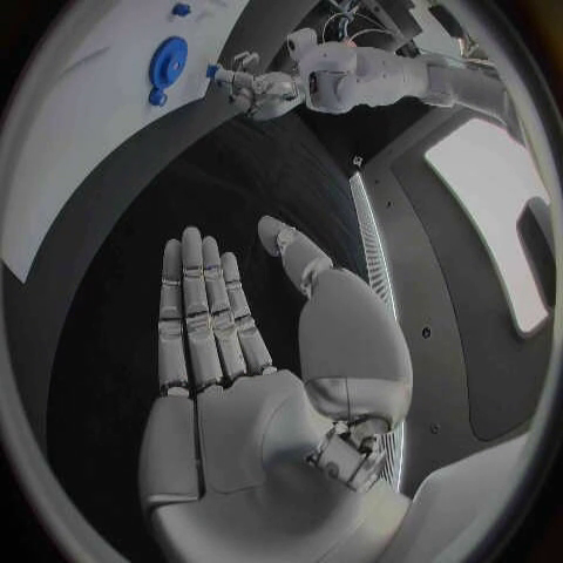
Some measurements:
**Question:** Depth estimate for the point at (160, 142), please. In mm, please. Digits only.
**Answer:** 199

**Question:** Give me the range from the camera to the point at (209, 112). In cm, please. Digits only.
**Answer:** 30.5

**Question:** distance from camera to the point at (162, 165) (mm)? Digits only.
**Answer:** 257

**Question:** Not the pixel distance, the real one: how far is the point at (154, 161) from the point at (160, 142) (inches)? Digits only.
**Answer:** 1.3

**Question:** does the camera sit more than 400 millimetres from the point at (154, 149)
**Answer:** no

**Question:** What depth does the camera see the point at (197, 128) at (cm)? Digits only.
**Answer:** 30.8

